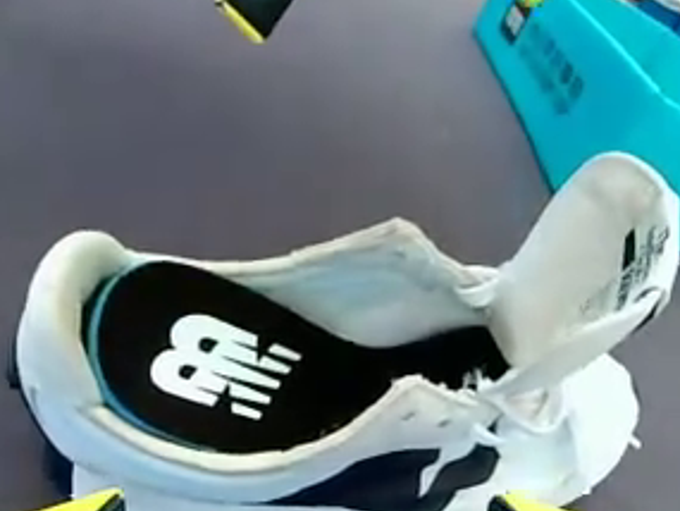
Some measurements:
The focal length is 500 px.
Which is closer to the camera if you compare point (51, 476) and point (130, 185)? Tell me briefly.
Point (51, 476), I think.

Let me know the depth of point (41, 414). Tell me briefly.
The camera is 128 mm from point (41, 414).

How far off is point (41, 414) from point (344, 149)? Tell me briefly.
289 mm or so.

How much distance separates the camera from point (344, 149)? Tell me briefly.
Close to 370 mm.

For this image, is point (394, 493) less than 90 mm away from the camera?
no

